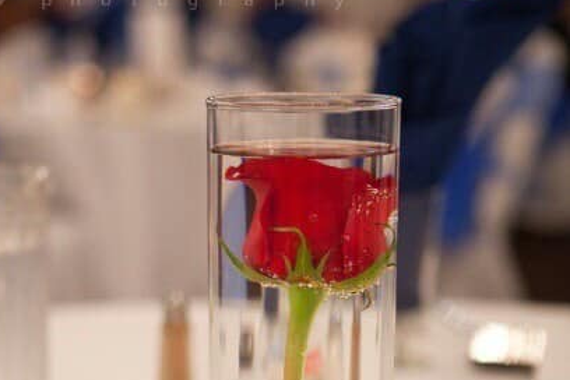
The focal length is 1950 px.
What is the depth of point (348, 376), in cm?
88.7
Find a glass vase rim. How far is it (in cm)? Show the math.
Pixel: (303, 101)
Endpoints: (207, 101), (400, 102)
Size in the image = √((400 − 207)² + (102 − 101)²) = 193 px
Physical size ≈ 8.2 cm
Depth = focal length × physical size ÷ size in the image = 1950 × 8.2 ÷ 193 = 82.8 cm
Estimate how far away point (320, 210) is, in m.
0.806
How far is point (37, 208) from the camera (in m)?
1.109
